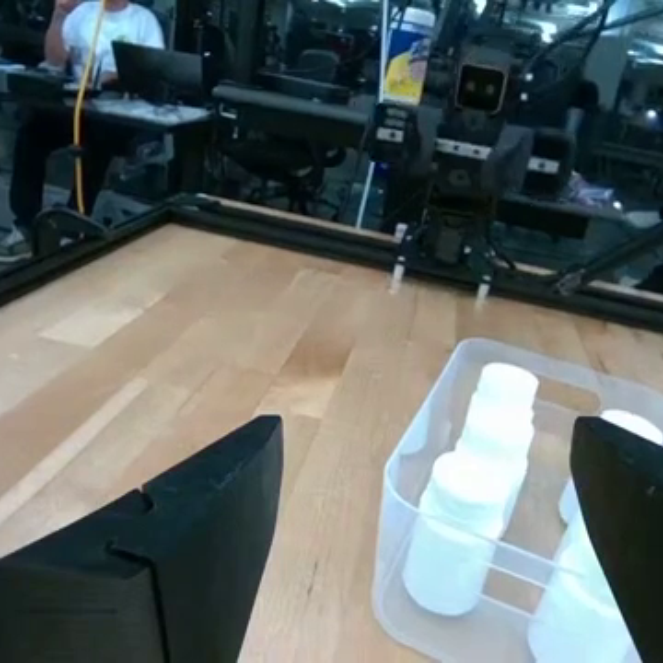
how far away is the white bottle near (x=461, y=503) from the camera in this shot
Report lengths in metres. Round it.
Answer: Its depth is about 0.27 metres.
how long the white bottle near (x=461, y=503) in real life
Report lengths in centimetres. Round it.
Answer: Probably 7 centimetres.
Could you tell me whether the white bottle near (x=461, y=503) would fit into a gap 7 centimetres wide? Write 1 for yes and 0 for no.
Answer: 1
